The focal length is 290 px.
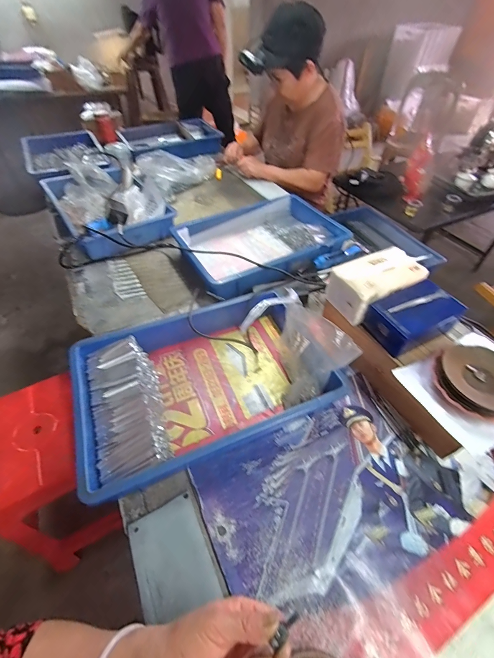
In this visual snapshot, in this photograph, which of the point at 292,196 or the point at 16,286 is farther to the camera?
the point at 16,286

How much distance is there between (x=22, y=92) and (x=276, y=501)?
269.7cm

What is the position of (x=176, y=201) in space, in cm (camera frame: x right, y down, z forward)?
(-25.3, -46.0, 106.5)

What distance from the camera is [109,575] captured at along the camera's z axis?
0.869 metres

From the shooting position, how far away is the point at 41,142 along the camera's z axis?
1.216 meters

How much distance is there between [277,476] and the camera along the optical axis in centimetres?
47.6

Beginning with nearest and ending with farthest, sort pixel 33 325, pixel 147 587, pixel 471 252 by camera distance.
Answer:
pixel 147 587 < pixel 33 325 < pixel 471 252

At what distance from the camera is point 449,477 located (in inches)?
18.78

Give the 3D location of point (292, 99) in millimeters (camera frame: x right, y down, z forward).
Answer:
(159, -798, 1023)

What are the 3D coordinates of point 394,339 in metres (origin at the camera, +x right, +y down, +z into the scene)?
(0.249, 0.018, 0.495)

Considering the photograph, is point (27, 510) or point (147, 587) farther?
point (27, 510)

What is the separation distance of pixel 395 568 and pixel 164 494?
0.341m

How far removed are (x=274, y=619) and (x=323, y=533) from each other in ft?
0.612

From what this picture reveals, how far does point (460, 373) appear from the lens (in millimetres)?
445

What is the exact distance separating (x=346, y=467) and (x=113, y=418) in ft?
1.256

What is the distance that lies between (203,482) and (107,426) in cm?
17.5

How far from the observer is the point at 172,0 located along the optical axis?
5.257 ft

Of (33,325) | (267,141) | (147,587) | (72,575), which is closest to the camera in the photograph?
(147,587)

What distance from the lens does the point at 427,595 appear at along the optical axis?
384mm

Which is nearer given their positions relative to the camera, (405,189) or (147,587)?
(147,587)

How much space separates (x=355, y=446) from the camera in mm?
505

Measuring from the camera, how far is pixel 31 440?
663mm

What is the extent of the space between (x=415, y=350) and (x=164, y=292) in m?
0.578
